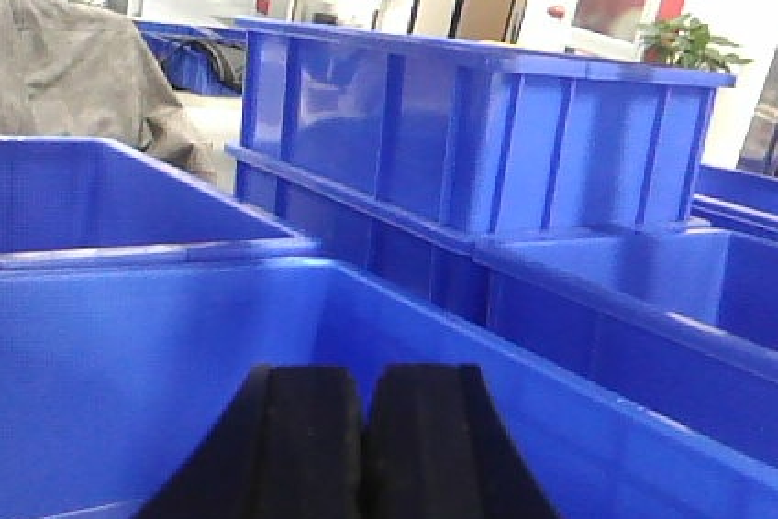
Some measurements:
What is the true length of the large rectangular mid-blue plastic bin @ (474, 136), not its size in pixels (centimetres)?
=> 50.0cm
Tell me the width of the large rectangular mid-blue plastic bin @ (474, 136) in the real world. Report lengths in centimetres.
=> 16.0cm
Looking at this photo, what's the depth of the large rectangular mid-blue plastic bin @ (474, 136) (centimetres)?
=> 76.8cm
